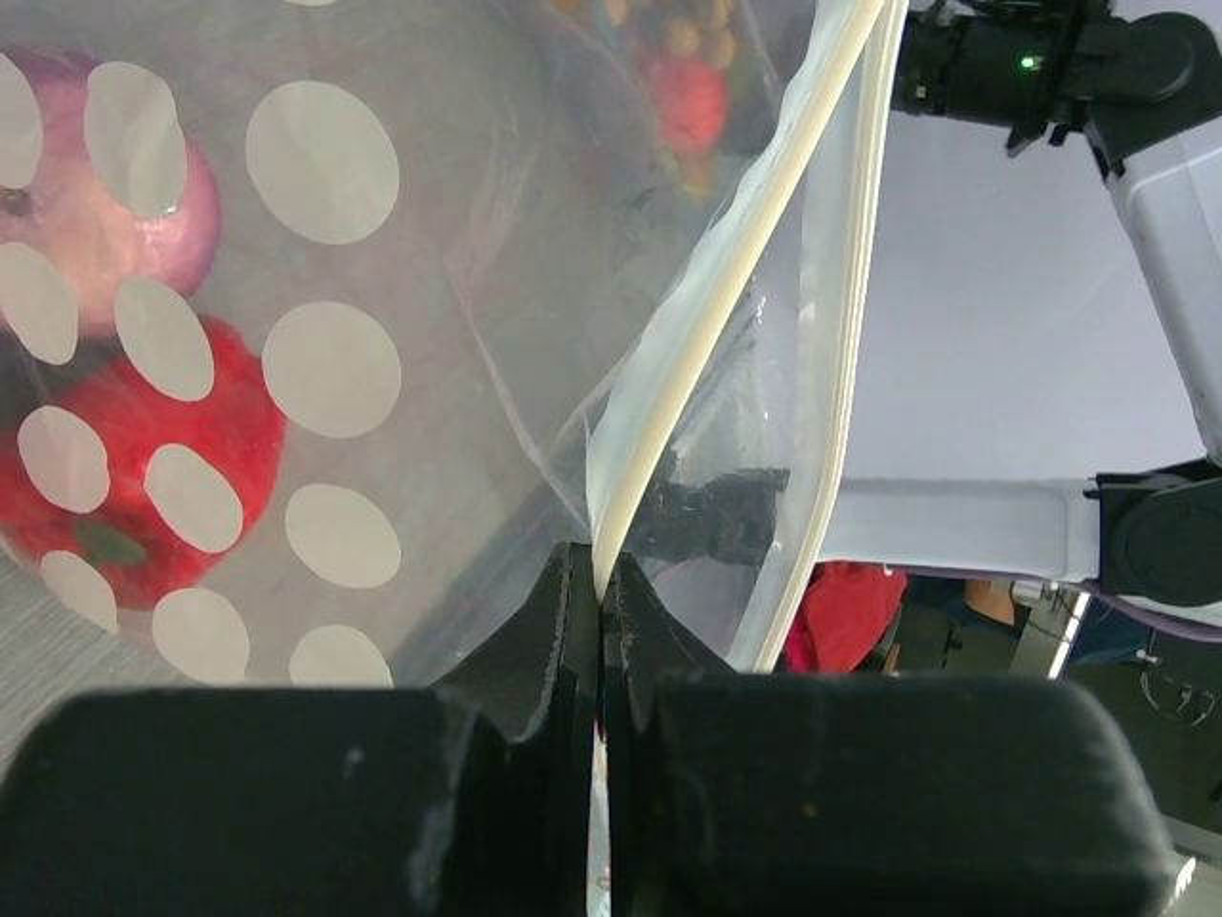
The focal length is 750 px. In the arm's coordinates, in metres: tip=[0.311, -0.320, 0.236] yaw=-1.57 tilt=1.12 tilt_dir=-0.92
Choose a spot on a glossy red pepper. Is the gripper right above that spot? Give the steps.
Glossy red pepper: pixel (231, 428)
Where the gripper would land: (262, 469)
Offset right in the image ≈ -0.005 m
Offset up in the image ≈ 0.012 m
Image right, in the arm's axes = (cos(yaw), sin(yaw)) = (cos(-1.57), sin(-1.57)) = (0.001, -1.000)
Image up, in the arm's axes = (-sin(yaw), cos(yaw)) = (1.000, 0.001)
Move = offset right · image right + offset up · image up = -0.005 · (0.001, -1.000) + 0.012 · (1.000, 0.001) = (0.012, 0.005) m
Target = tip + move = (0.311, -0.320) + (0.012, 0.005) = (0.323, -0.315) m
Distance to move = √(0.012² + 0.005²) = 0.013 m
Lined up (within 0.02 m)? 0.013 < 0.02, so yes
